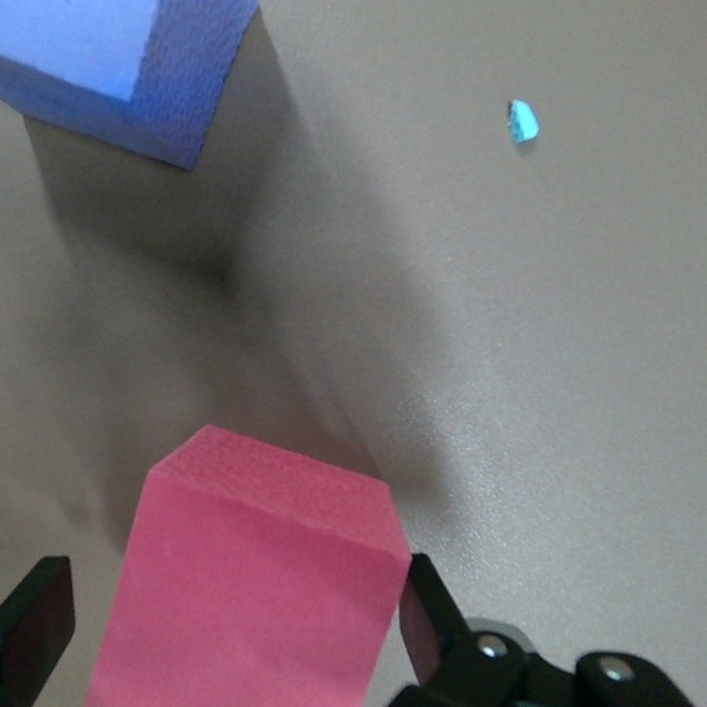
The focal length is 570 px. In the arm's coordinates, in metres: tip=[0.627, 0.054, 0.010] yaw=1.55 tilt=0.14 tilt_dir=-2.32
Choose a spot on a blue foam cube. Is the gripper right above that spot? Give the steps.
Blue foam cube: at (128, 74)
Where the gripper would land: (236, 563)
Gap right in the image ≈ -0.015 m
Gap up in the image ≈ 0.122 m
Image right, in the arm's axes = (cos(yaw), sin(yaw)) = (cos(1.55), sin(1.55)) = (0.021, 1.000)
Image up, in the arm's axes = (-sin(yaw), cos(yaw)) = (-1.000, 0.021)
Move = gap right × image right + gap up × image up = -0.015 × (0.021, 1.000) + 0.122 × (-1.000, 0.021) = (-0.122, -0.012) m
Target = tip + move = (0.627, 0.054) + (-0.122, -0.012) = (0.505, 0.042) m
Length of the move = √((-0.122)² + (-0.012)²) = 0.123 m
Lined up (within 0.02 m)? 0.123 ≥ 0.02, so no
